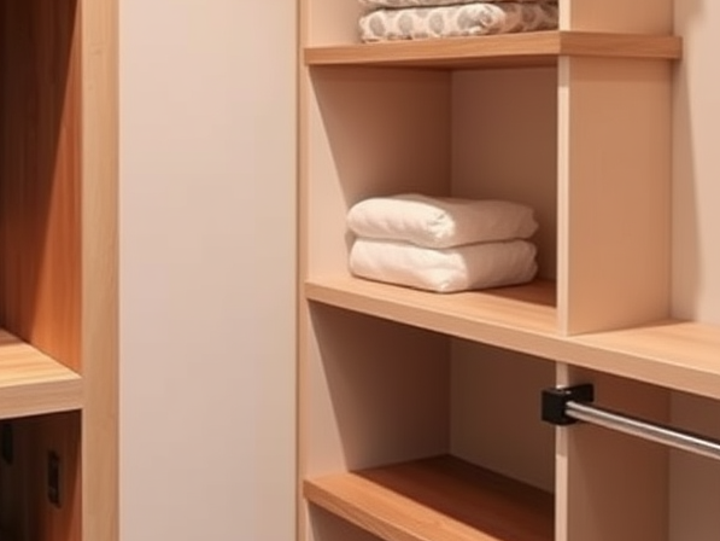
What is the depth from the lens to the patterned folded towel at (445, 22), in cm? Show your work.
Edges: (359, 28), (558, 15)
Physical span across the line of sight ≈ 28.7 cm
Span in pixels = √((558 - 359)² + (28 - 15)²) = 199 px
Focal length ≈ 1160 px
Depth = focal length · physical span / span in pixels = 1160 · 28.7 / 199 = 167.3 cm
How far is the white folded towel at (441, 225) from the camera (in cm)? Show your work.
Edges: (347, 217), (537, 229)
Physical span across the line of sight ≈ 29.7 cm
Span in pixels = √((537 - 347)² + (229 - 217)²) = 190 px
Depth = focal length · physical span / span in pixels = 1160 · 29.7 / 190 = 181.3 cm
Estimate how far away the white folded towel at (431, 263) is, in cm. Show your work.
Edges: (348, 266), (537, 268)
Physical span across the line of sight ≈ 29.3 cm
Span in pixels = √((537 - 348)² + (268 - 266)²) = 189 px
Depth = focal length · physical span / span in pixels = 1160 · 29.3 / 189 = 179.8 cm
